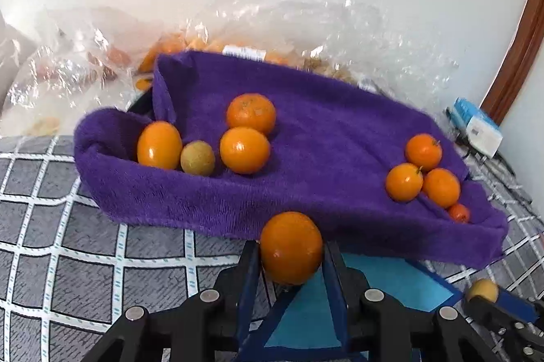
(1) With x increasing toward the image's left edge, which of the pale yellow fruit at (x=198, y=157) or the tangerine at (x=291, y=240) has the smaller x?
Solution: the tangerine
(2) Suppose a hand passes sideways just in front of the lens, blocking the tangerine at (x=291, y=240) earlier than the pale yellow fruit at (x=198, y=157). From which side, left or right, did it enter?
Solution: right
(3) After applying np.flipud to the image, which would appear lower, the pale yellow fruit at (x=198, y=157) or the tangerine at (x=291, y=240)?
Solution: the pale yellow fruit
